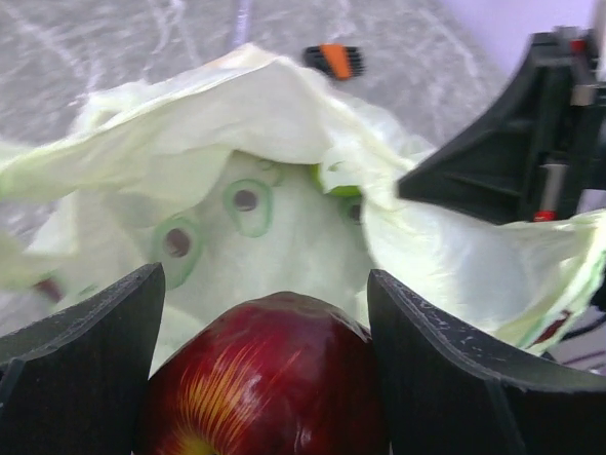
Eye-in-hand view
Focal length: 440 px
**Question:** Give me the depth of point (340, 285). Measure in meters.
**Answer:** 0.409

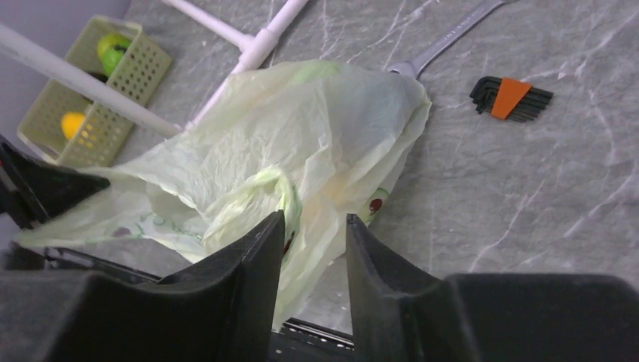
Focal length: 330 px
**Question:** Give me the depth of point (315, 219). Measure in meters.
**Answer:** 0.278

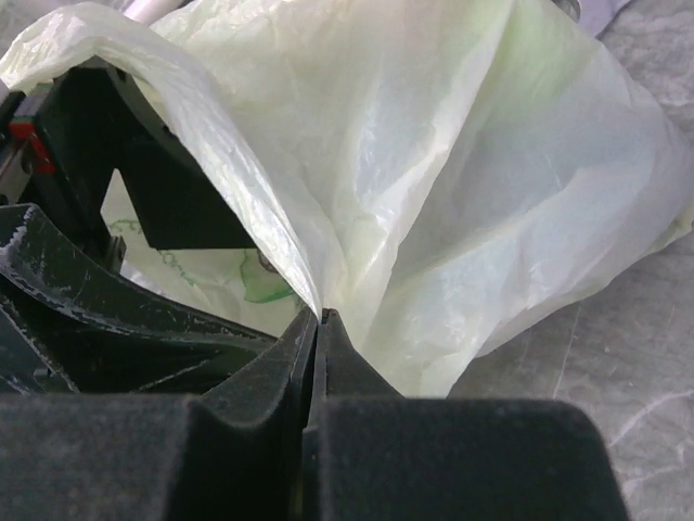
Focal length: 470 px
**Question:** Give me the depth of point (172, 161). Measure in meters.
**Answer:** 0.208

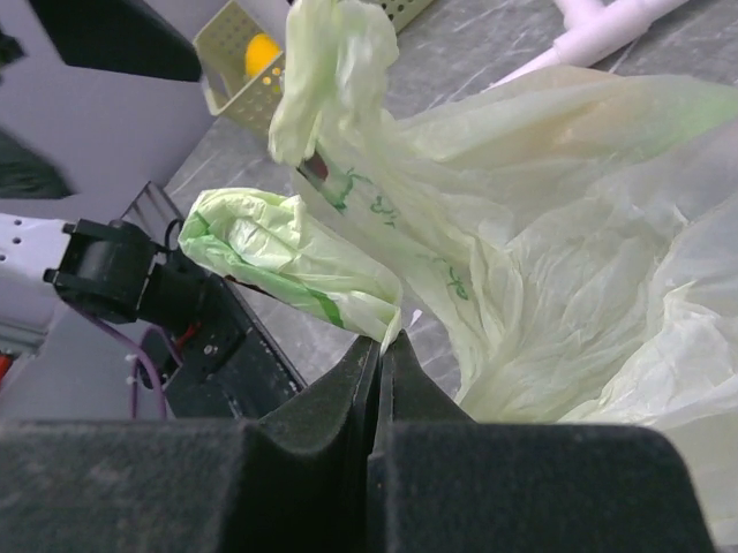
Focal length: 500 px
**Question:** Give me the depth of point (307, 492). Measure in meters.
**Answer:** 0.048

